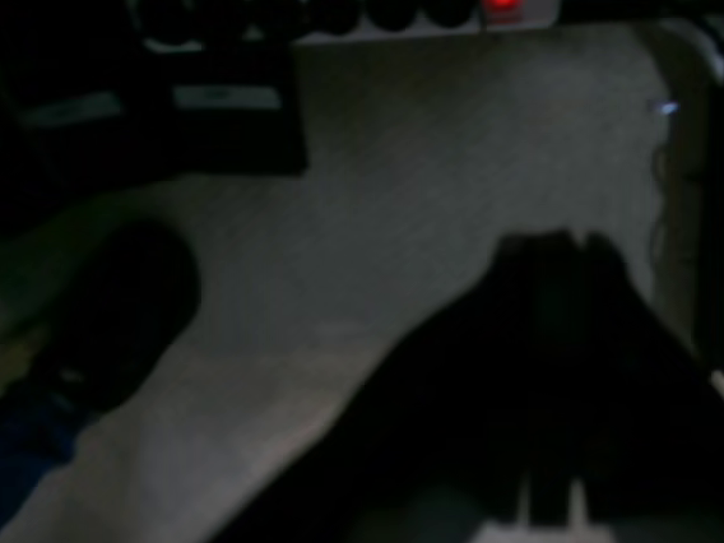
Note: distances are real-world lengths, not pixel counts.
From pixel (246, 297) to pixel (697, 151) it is 48.5 centimetres.
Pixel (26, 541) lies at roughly 112.4 centimetres from the camera.
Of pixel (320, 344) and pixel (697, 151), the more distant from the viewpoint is pixel (320, 344).
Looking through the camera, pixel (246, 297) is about 79.1 centimetres away.
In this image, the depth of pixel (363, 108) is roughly 64.9 centimetres.
